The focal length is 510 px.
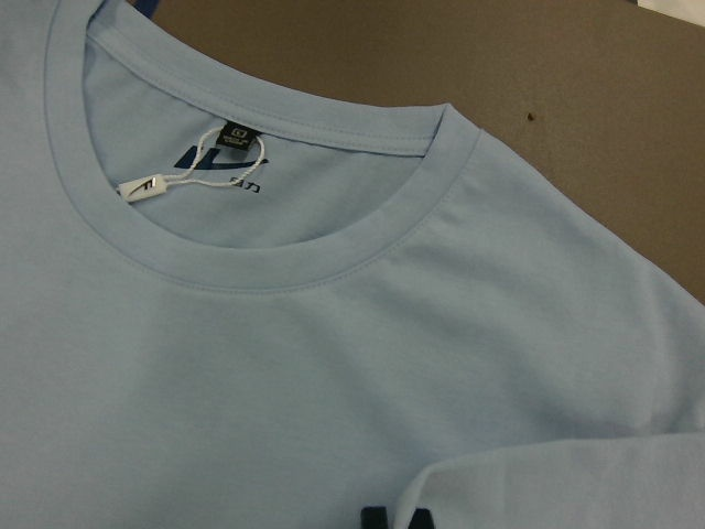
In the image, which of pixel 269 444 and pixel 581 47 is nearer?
pixel 269 444

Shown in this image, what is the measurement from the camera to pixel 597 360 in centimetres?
20.9

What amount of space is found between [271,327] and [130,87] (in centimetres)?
12.5

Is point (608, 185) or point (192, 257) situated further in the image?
point (608, 185)

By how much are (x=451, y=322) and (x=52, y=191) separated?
0.570 ft

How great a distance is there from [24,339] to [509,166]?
0.693 ft

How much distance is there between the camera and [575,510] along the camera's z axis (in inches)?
7.54

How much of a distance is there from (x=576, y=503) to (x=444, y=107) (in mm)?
172

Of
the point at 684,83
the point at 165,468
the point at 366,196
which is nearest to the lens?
the point at 165,468

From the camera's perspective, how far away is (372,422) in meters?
0.198

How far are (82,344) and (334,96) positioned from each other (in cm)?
14.9

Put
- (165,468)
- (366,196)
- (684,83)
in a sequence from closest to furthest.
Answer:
(165,468)
(366,196)
(684,83)

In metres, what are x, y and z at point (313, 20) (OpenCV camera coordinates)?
(-0.019, -0.115, 0.241)

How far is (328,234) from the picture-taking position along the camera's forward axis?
0.215 meters

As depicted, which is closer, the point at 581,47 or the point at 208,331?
the point at 208,331

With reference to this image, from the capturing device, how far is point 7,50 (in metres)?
0.225

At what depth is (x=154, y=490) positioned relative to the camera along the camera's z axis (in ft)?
0.613

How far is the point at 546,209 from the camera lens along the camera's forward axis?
0.730 ft

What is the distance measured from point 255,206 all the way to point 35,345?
0.100 metres

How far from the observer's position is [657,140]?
238 mm

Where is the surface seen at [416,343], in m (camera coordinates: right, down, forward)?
(0.025, 0.033, 0.206)

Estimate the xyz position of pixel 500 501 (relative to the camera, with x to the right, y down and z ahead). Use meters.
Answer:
(0.053, 0.087, 0.185)

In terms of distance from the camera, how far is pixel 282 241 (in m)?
0.213
